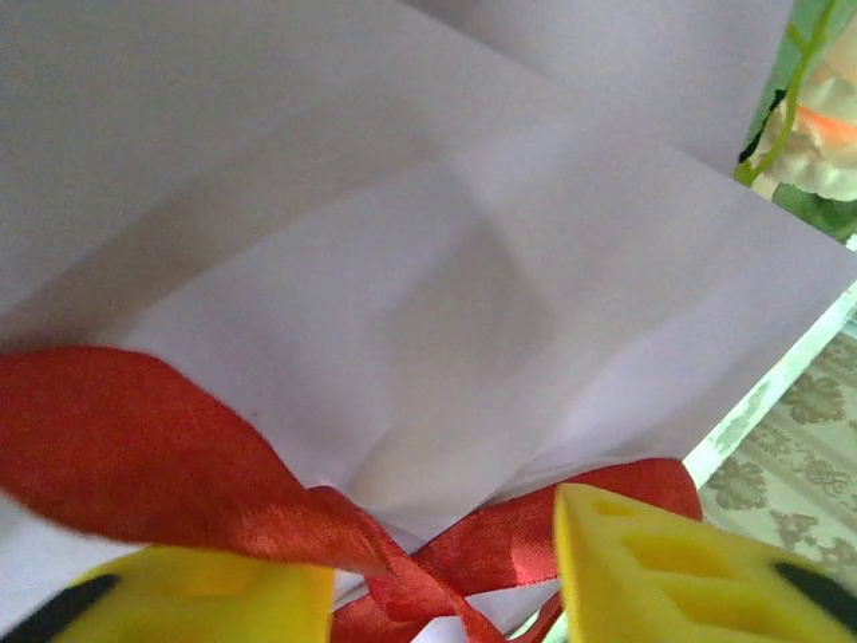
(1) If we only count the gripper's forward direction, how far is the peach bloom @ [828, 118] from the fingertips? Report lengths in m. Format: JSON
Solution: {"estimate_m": 0.06}
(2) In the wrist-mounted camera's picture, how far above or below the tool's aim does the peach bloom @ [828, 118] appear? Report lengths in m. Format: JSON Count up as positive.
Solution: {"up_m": 0.06}
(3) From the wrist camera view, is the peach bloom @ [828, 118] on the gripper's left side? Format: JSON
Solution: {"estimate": false}
